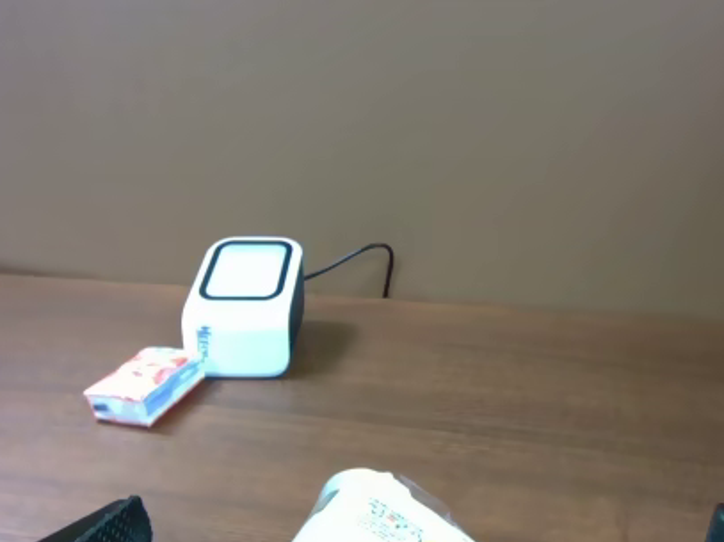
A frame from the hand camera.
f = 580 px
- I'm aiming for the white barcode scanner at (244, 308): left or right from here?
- Left.
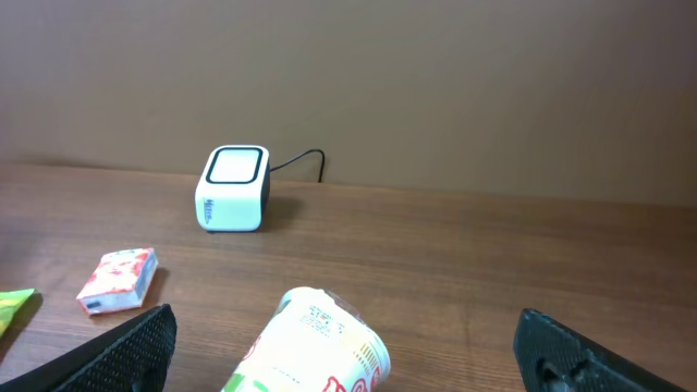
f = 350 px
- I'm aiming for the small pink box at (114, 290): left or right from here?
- Left.
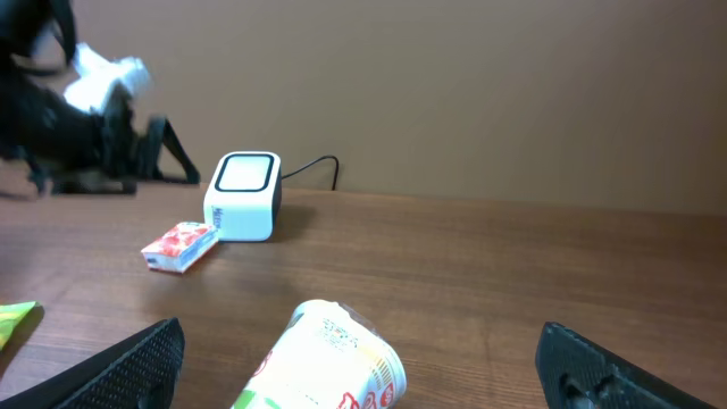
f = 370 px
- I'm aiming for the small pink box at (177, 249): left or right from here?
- Left.
